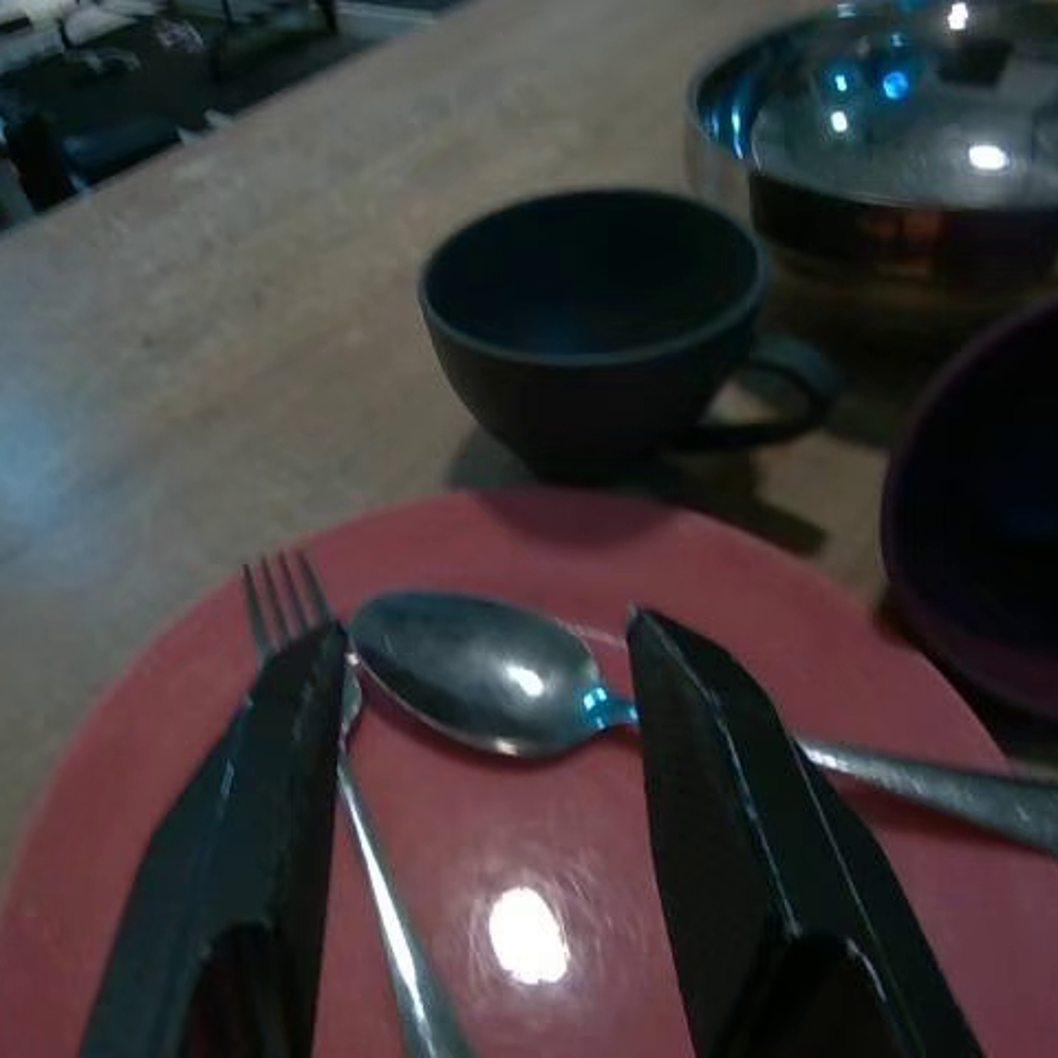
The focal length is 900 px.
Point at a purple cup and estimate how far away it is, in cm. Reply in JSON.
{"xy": [992, 505], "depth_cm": 22.6}
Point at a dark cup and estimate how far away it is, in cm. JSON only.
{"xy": [589, 314], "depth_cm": 29.7}
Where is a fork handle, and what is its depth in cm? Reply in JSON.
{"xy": [428, 1008], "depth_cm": 18.3}
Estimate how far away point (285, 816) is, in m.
0.071
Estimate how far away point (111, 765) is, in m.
0.227
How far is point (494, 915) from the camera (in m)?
0.195
